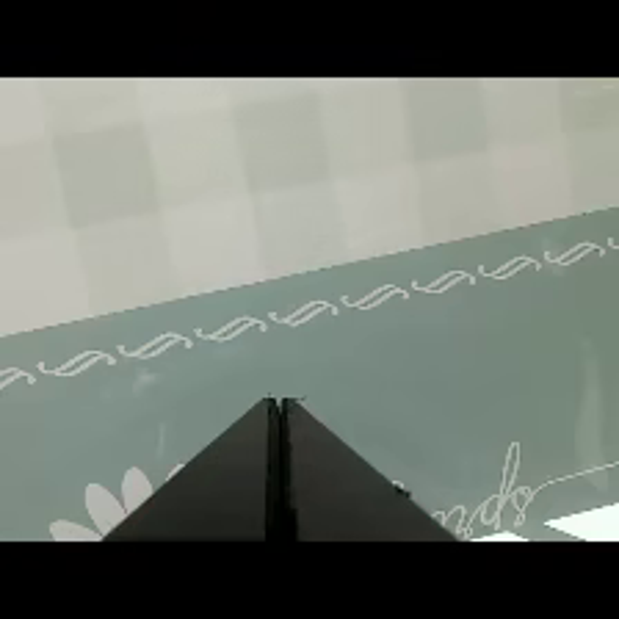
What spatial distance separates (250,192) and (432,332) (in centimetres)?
11.2

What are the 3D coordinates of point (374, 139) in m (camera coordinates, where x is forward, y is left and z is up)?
(0.310, -0.040, 0.084)

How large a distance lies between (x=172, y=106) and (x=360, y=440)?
17.9 cm

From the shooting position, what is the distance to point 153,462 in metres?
0.31

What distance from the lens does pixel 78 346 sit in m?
0.30

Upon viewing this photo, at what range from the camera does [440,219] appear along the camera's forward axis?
32.1 centimetres

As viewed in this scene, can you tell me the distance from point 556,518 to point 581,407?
60mm

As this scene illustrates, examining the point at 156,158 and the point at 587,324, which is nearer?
the point at 156,158

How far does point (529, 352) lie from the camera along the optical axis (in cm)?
33.7

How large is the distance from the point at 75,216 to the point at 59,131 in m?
0.04

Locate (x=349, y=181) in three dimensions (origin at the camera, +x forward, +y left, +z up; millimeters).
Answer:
(310, -29, 65)

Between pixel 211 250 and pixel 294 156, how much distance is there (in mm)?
57

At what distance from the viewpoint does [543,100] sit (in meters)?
0.32

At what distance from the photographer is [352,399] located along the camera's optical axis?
323mm

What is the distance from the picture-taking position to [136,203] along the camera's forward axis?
11.55 inches

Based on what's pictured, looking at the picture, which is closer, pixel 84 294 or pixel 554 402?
pixel 84 294

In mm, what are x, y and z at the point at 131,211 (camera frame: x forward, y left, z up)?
(293, 69, 48)

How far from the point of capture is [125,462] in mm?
305

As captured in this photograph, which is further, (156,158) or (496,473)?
(496,473)

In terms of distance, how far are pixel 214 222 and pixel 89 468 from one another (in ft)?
0.41

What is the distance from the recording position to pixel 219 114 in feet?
0.97
